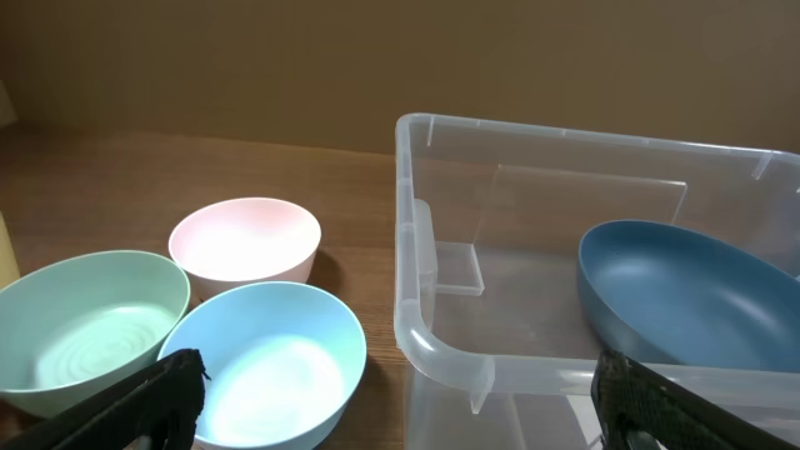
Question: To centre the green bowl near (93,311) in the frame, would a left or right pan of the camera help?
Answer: left

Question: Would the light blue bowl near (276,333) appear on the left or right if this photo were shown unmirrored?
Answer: left

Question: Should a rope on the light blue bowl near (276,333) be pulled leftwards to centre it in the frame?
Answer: no

